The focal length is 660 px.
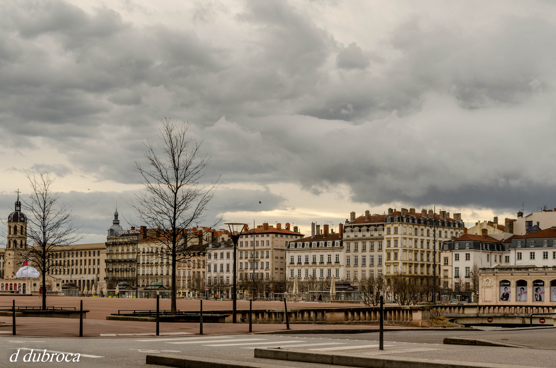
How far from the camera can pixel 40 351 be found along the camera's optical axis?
43.4 feet

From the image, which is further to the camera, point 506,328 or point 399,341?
point 506,328

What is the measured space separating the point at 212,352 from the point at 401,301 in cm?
5717

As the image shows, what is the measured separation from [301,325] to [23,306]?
28.5 m

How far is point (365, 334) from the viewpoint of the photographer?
25.1 m

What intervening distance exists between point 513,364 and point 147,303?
171 feet

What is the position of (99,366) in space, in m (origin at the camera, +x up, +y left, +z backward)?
(-3.02, 2.95, -10.99)

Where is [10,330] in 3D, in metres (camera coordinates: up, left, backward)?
(-4.59, 8.40, -20.88)

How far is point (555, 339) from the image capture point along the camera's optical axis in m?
21.1

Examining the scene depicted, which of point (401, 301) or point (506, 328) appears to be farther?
point (401, 301)

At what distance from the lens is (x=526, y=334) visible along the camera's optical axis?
25312 mm

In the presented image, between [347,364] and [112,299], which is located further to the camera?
[112,299]

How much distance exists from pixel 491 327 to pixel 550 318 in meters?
13.0

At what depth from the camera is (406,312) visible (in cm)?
4238

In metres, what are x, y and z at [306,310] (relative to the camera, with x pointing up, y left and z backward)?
(-7.29, -1.63, -38.22)

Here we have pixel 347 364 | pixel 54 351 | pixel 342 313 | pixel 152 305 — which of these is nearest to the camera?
pixel 347 364

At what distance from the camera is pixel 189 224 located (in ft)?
97.0

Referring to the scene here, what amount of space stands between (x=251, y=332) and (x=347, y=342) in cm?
537

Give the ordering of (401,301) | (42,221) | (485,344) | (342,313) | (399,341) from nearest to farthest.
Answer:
1. (485,344)
2. (399,341)
3. (42,221)
4. (342,313)
5. (401,301)

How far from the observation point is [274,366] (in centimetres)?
1037

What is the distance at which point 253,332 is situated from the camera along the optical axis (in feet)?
70.3

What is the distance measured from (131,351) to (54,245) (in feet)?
80.8

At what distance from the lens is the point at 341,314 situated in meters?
41.1
